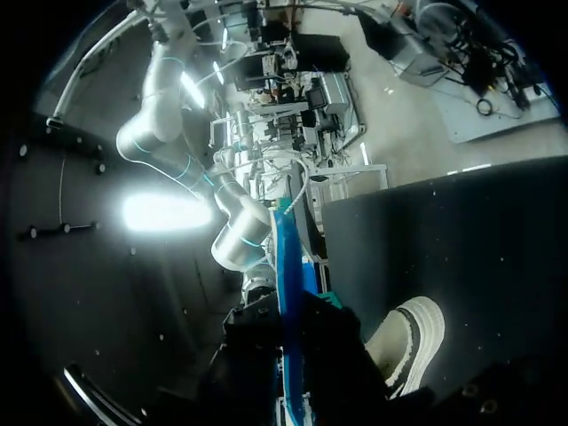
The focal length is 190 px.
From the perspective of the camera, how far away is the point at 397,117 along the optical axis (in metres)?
0.952

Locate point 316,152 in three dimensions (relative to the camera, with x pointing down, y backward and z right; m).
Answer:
(-1.078, -2.910, 0.429)

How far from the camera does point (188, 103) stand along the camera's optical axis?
104.21 inches

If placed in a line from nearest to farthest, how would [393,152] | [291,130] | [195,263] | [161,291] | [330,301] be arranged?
[330,301]
[393,152]
[161,291]
[195,263]
[291,130]

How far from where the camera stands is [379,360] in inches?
6.37

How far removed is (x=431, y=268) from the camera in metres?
0.161

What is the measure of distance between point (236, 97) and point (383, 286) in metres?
4.676

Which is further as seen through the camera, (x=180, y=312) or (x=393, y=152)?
(x=180, y=312)

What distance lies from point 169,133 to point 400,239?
500 mm

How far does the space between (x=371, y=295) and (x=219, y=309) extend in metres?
3.454

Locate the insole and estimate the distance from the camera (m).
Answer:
[288,274], 0.086 m

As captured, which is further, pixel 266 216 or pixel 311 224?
pixel 311 224

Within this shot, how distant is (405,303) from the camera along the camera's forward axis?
0.577 ft

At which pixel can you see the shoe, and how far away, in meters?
(408, 342), 0.132 meters

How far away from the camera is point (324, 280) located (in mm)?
1296

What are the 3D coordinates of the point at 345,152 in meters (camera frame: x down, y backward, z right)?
(-0.746, -1.961, 0.627)

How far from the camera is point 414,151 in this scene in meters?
0.888

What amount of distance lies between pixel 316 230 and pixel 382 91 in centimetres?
114.5

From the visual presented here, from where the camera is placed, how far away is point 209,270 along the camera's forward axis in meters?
3.075
